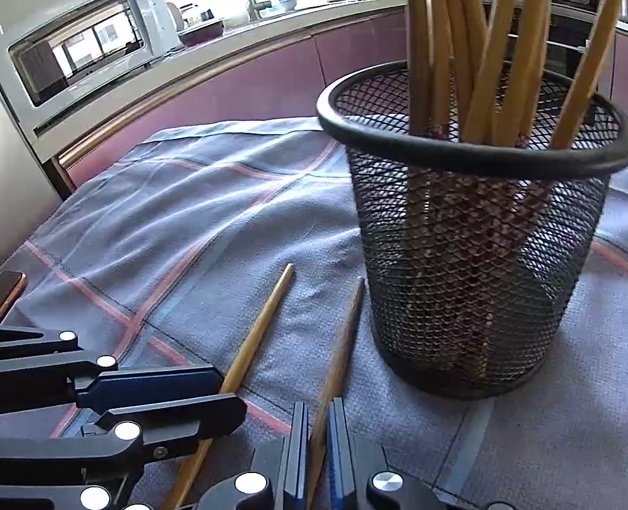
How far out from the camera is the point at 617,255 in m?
0.147

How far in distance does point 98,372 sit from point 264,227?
12.8 cm

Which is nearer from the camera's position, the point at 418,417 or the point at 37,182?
the point at 418,417

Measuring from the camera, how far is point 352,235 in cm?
19.9

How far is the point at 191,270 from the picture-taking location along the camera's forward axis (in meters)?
0.206

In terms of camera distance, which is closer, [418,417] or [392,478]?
[392,478]

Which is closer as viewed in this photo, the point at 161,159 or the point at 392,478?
the point at 392,478

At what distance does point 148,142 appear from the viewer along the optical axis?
0.425 metres

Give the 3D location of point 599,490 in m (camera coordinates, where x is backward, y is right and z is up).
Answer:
(-0.077, 0.100, -0.074)

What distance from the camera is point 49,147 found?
463mm

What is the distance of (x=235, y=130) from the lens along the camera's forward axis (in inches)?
14.16

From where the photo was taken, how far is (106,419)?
0.094m

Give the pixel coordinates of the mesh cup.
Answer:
(473,243)

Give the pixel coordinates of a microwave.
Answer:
(92,42)

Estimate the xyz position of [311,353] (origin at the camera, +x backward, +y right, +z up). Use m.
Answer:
(-0.150, -0.001, -0.041)

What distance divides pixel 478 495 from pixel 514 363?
0.047 metres

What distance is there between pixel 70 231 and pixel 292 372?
0.294 m

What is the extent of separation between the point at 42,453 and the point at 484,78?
0.170 meters

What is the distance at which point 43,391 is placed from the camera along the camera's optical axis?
0.339 feet
